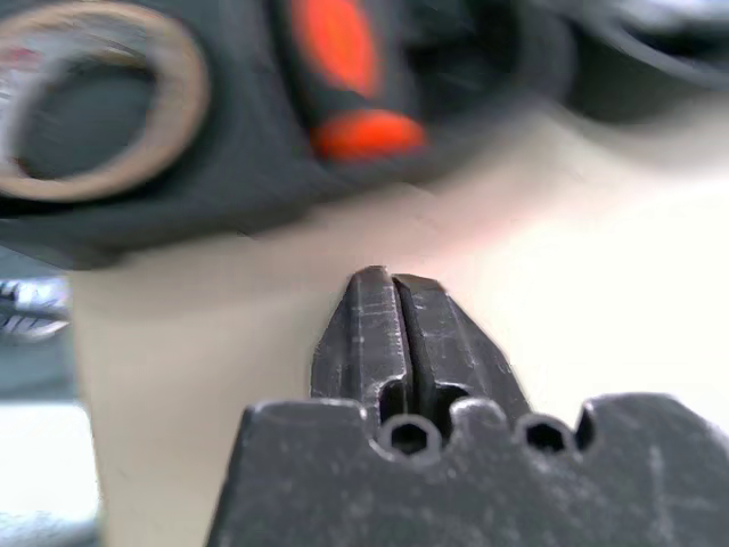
Please tell me the depth of the surface at (x=58, y=114) as seen from the camera. (in millimeters) About 115 millimeters.
Give me the depth of the surface at (x=403, y=37). (in millimeters) About 111 millimeters.
Estimate the true distance between the surface at (x=615, y=43) and the surface at (x=443, y=484). (in millimeters) About 110 millimeters.
Compute the depth of the surface at (x=386, y=144) in camera coordinates. (in millimeters) About 103 millimeters.
